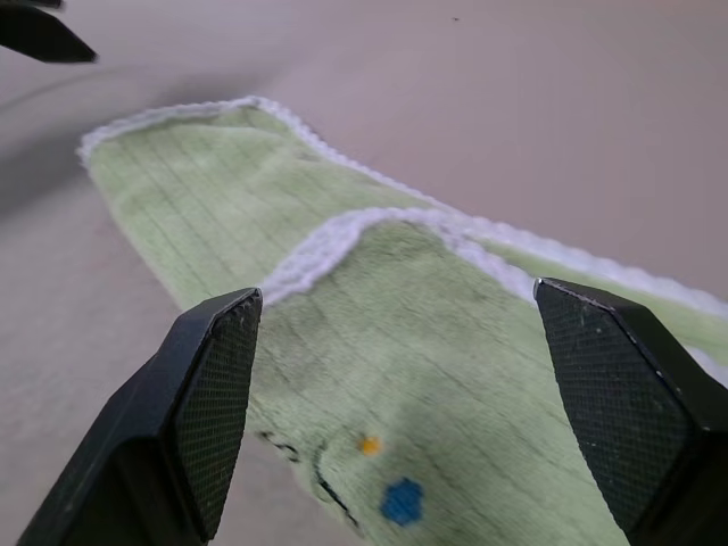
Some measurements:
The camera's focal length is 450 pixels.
Q1. Which object, the point at 491,462 or the point at 702,322, has more distance to the camera?
A1. the point at 702,322

Q2. Depth estimate for the point at 226,312, please. Round it. Say it as you would aloud.
A2. eight centimetres

Q3. The point at 419,485 is how far from the camera? Round it. Say it as you would aloud.
A3. thirteen centimetres

Q4. Is the point at 256,125 more distant from the camera than 60 centimetres?
A4. no

Q5. What's the distance to the point at 420,375 from the camera position? Round it. Say it as you would aloud.
A5. fifteen centimetres

Q6. Depth reading at the point at 537,230? Round it. Say it as you would aloud.
A6. twenty centimetres

Q7. what is distance between the point at 702,322 and the point at 226,312
Round it. Say it as you would aloud.
A7. seventeen centimetres

